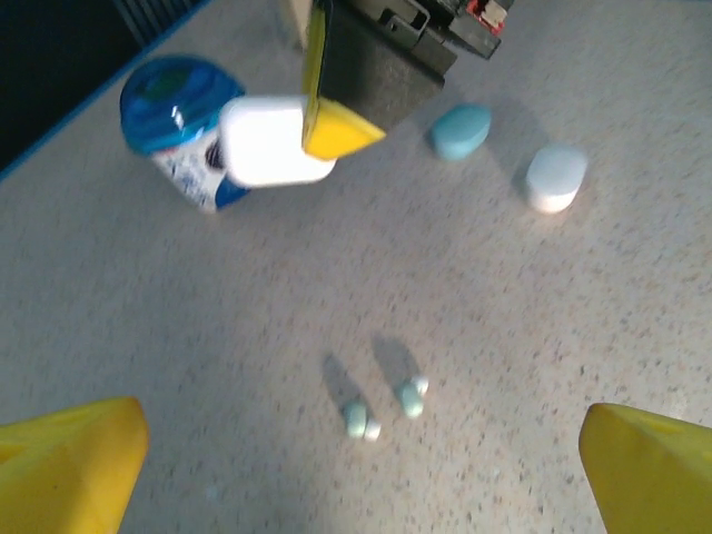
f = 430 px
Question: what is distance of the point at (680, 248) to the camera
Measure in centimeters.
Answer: 31.3 centimeters.

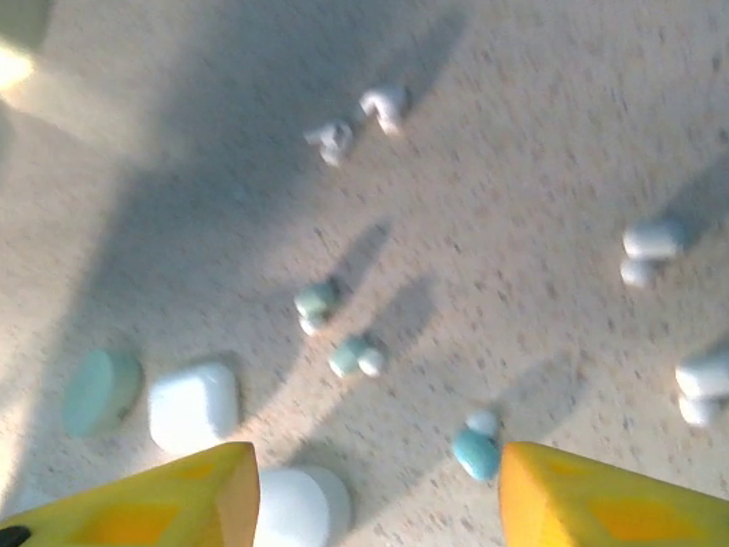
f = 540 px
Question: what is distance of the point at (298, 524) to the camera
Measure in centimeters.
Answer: 24.2 centimeters.

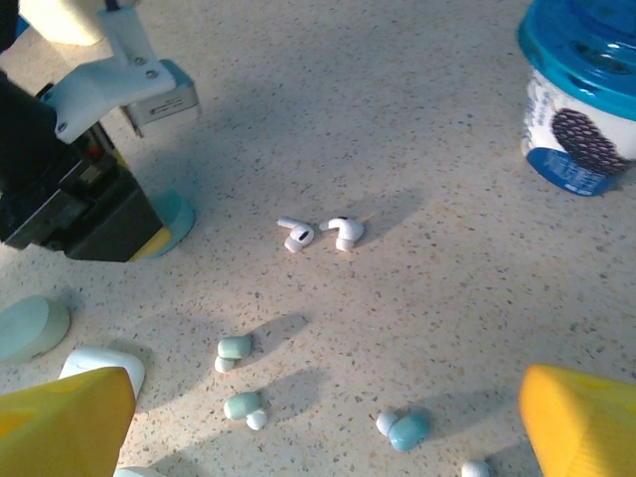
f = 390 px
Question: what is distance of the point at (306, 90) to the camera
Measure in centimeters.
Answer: 34.7 centimeters.

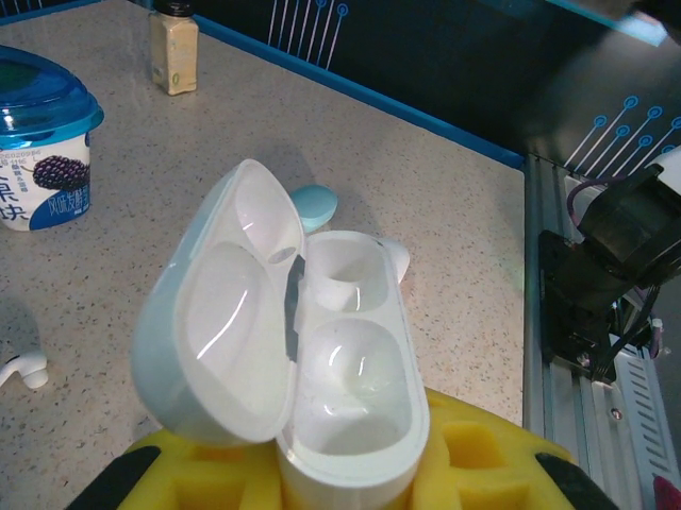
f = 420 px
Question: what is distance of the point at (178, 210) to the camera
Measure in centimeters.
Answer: 38.4 centimeters.

